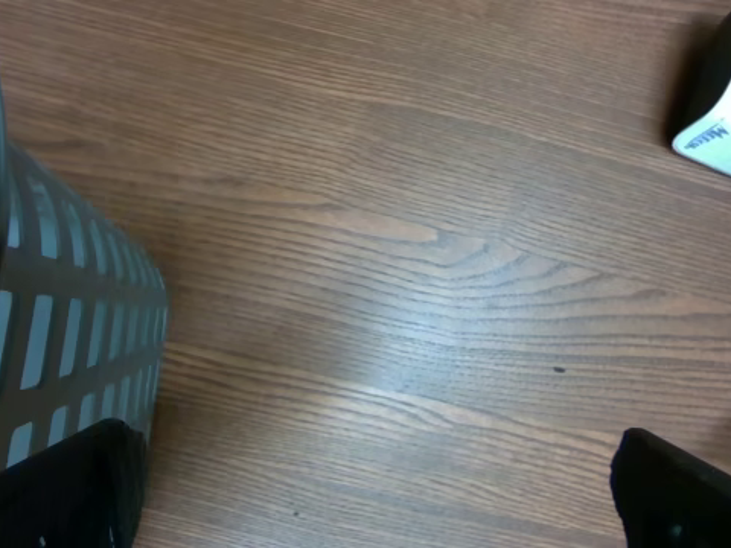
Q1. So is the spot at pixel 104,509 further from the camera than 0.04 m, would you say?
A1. Yes.

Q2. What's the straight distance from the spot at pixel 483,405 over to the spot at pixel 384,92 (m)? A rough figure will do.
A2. I get 0.25 m.

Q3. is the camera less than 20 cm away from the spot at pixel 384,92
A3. No.

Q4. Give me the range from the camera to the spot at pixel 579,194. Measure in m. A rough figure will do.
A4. It's roughly 0.38 m from the lens.

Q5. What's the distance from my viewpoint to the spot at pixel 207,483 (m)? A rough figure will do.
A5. I'd say 0.34 m.

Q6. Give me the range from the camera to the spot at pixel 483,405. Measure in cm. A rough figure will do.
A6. About 36 cm from the camera.

